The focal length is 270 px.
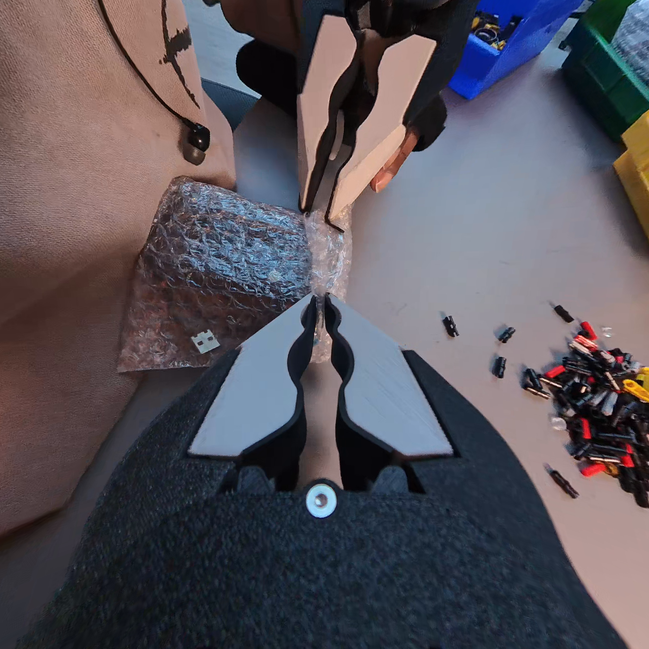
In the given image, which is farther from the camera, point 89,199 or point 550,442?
point 550,442

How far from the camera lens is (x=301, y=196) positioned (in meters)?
0.17

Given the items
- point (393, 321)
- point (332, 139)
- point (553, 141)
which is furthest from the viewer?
point (553, 141)

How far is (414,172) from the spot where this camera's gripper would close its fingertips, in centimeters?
20.2

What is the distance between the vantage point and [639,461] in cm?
18.1

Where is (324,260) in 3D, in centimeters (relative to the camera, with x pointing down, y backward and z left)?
(-3.7, -15.7, 0.0)

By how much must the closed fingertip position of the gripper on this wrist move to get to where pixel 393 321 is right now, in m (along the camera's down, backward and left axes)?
(0.012, -0.047, -0.051)

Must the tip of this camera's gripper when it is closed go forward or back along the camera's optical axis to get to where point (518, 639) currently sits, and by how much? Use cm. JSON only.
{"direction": "back", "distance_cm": 11.5}

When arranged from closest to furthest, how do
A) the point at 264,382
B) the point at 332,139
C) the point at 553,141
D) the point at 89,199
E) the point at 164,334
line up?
1. the point at 264,382
2. the point at 89,199
3. the point at 164,334
4. the point at 332,139
5. the point at 553,141

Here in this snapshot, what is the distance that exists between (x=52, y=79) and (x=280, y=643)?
172 millimetres

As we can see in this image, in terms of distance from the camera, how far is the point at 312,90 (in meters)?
0.16

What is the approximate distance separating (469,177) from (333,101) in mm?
193

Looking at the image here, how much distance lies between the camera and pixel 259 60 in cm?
26.9

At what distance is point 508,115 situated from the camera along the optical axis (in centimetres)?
34.9

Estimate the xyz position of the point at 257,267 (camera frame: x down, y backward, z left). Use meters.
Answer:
(-0.030, -0.144, 0.036)

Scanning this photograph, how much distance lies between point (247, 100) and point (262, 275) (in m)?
0.29

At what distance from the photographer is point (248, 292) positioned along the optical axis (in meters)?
0.14

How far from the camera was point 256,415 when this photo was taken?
72mm

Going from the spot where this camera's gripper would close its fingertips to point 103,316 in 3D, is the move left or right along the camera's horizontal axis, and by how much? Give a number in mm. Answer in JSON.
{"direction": "left", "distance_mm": 107}

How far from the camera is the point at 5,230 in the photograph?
0.09m

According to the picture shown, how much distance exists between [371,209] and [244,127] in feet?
0.47

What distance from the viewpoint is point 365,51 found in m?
0.17

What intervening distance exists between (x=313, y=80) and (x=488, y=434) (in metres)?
0.20

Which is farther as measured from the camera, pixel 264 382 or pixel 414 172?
pixel 414 172

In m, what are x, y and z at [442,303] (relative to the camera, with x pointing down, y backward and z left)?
(-0.017, -0.213, -0.093)

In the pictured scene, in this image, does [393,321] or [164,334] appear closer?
[164,334]

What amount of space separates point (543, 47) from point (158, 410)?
69.7 cm
